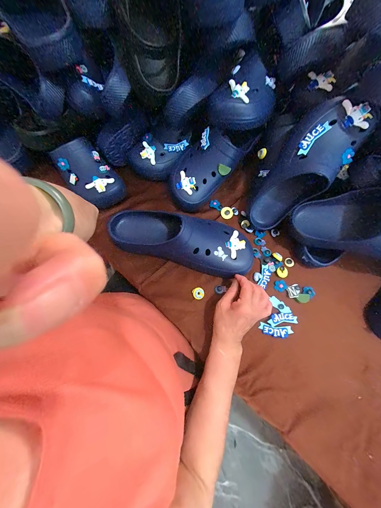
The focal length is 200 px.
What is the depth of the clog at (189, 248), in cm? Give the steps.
Edges: (108, 220), (253, 260)
Physical size ≈ 30.8 cm
Size in the image = √((253 - 108)² + (260 - 220)²) = 150 px
Distance from the camera = focal length · physical size / size in the image = 200 · 30.8 / 150 = 41.1 cm
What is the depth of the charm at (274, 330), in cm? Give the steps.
Edges: (258, 328), (293, 333)
Physical size ≈ 7.0 cm
Size in the image = √((293 - 258)² + (333 - 328)²) = 35 px
Distance from the camera = focal length · physical size / size in the image = 200 · 7.0 / 35 = 40.0 cm
